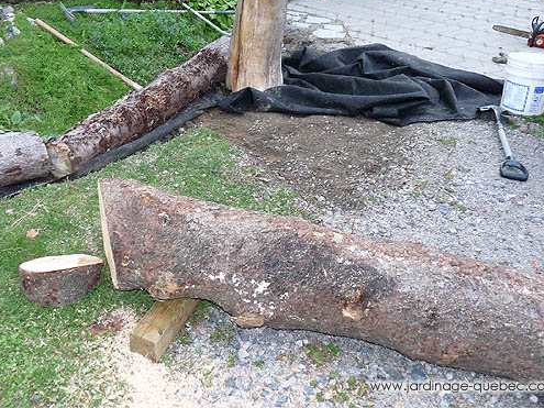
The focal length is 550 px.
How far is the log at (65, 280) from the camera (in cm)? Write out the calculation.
Edges: (18, 275), (102, 267)
Physical size ≈ 29.1 cm
Size in the image = √((102 - 18)² + (275 - 267)²) = 84 px
Depth = focal length × physical size / size in the image = 550 × 29.1 / 84 = 190.5 cm
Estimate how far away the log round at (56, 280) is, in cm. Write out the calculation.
Edges: (18, 272), (103, 265)
Physical size ≈ 29.4 cm
Size in the image = √((103 - 18)² + (272 - 265)²) = 85 px
Depth = focal length × physical size / size in the image = 550 × 29.4 / 85 = 190.2 cm
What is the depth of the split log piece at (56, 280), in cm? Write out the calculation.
Edges: (18, 273), (103, 265)
Physical size ≈ 29.4 cm
Size in the image = √((103 - 18)² + (273 - 265)²) = 85 px
Depth = focal length × physical size / size in the image = 550 × 29.4 / 85 = 190.2 cm
